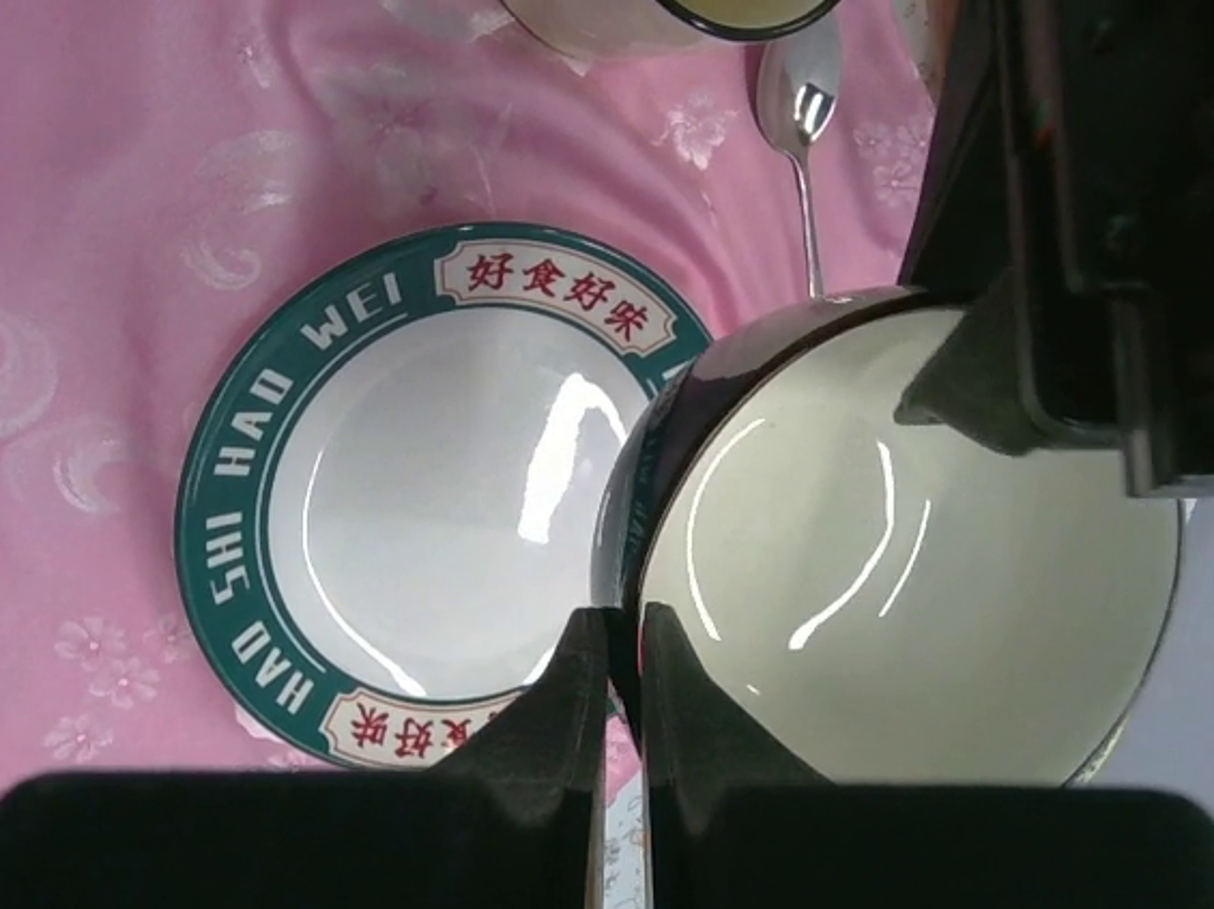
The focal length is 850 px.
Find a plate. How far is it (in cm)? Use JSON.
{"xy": [409, 441], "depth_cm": 27.9}
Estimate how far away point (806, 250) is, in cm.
33.3
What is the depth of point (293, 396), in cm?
25.0
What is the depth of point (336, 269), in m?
0.233
